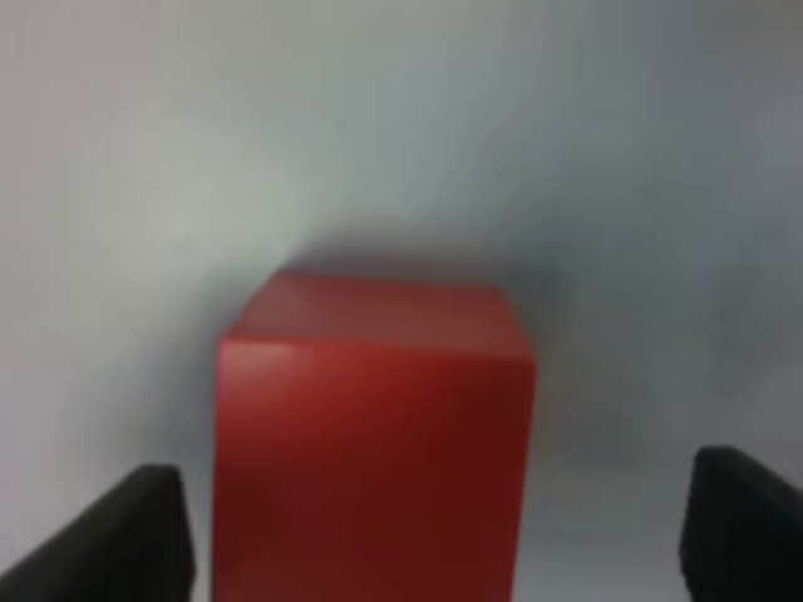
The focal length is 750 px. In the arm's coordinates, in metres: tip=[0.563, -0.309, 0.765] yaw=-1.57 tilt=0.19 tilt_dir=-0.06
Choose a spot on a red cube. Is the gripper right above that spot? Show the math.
Red cube: pixel (378, 378)
Where the gripper would land: (428, 499)
Offset right in the picture ≈ -0.007 m
Offset up in the picture ≈ 0.025 m
Picture right, in the arm's axes = (cos(yaw), sin(yaw)) = (cos(-1.57), sin(-1.57)) = (0.001, -1.000)
Picture up, in the arm's axes = (-sin(yaw), cos(yaw)) = (1.000, 0.001)
Move = offset right × picture right + offset up × picture up = -0.007 × (0.001, -1.000) + 0.025 × (1.000, 0.001) = (0.025, 0.007) m
New position = tip + move = (0.563, -0.309) + (0.025, 0.007) = (0.588, -0.302) m
Distance to move = √(0.025² + 0.007²) = 0.026 m
Lined up (within 0.02 m)? 0.026 ≥ 0.02, so no
